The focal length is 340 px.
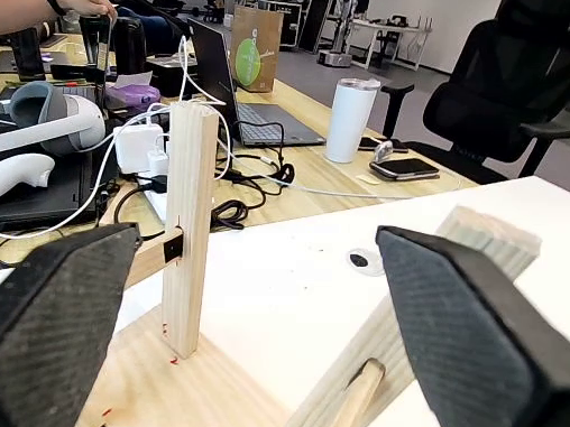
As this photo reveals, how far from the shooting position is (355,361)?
16.9 centimetres

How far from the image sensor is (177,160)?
0.233 meters

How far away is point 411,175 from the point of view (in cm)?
78.7

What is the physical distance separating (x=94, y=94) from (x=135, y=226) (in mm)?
706

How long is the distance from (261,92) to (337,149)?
1.916ft

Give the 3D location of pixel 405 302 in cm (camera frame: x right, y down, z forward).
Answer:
(2.9, 2.2, 8.5)

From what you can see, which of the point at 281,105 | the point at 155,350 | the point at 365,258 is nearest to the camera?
the point at 155,350

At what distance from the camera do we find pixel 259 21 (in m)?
1.166

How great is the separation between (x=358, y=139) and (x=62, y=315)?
2.555ft

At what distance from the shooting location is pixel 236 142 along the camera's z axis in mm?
796

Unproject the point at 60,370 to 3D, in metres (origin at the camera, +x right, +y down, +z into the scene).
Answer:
(-0.042, 0.029, 0.059)

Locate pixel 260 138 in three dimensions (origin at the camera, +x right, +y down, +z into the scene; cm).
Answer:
(-5.9, -18.0, 81.5)

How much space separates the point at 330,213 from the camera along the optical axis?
2.018 ft

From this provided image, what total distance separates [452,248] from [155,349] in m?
0.282

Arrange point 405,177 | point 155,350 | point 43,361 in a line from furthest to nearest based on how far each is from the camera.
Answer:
1. point 405,177
2. point 155,350
3. point 43,361

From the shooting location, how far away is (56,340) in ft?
0.191

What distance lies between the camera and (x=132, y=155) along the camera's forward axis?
0.543 meters

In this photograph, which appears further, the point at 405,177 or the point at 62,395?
the point at 405,177

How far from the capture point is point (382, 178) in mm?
778

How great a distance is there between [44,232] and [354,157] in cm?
63.8

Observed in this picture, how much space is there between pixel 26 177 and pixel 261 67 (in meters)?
0.966

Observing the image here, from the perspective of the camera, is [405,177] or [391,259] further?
[405,177]

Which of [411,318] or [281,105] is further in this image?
[281,105]
